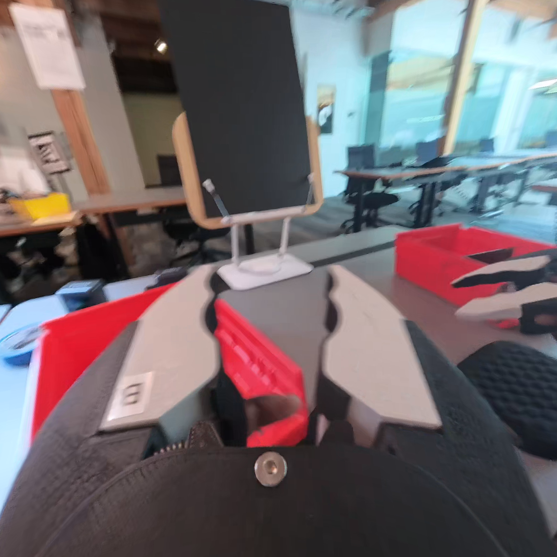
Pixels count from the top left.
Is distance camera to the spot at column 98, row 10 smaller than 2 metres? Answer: no
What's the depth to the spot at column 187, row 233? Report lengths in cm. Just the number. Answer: 189.7
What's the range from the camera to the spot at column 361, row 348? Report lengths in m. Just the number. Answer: 0.084
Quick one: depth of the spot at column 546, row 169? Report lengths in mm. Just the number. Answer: 4429
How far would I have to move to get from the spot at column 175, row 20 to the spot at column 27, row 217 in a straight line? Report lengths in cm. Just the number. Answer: 165.4
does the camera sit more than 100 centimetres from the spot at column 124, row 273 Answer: yes
